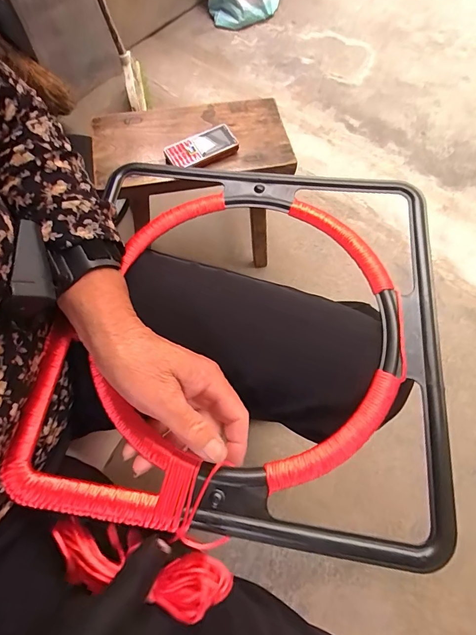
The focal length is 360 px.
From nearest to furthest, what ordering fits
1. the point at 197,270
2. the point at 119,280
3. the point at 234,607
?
the point at 119,280
the point at 197,270
the point at 234,607

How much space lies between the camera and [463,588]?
694 millimetres

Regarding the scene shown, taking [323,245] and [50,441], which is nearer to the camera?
[50,441]

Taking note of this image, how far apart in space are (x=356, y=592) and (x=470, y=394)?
0.454m

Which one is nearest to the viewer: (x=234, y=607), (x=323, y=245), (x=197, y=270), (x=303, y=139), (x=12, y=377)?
(x=12, y=377)

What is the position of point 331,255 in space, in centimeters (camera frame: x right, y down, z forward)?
(24.3, -16.6, 94.8)

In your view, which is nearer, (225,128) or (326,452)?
(326,452)

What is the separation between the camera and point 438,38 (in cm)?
134.6

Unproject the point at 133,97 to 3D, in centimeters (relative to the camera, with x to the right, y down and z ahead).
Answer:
(-27.8, -58.8, 91.7)

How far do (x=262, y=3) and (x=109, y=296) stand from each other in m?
1.615

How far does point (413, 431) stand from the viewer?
777 mm

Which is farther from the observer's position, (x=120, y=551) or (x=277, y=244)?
(x=277, y=244)

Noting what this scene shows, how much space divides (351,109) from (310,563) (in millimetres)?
1339

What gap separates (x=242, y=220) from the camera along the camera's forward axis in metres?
0.904

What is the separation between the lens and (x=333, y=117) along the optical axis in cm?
121.2

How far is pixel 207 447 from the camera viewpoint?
0.269 m

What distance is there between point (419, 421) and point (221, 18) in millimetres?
1594

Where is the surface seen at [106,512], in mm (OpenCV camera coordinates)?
(-96, 140, 274)

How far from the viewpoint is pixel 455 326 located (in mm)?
886

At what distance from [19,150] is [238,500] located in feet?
1.054

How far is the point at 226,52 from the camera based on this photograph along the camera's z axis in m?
1.301

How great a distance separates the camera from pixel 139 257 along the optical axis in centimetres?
34.9

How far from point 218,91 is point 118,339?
121.6cm
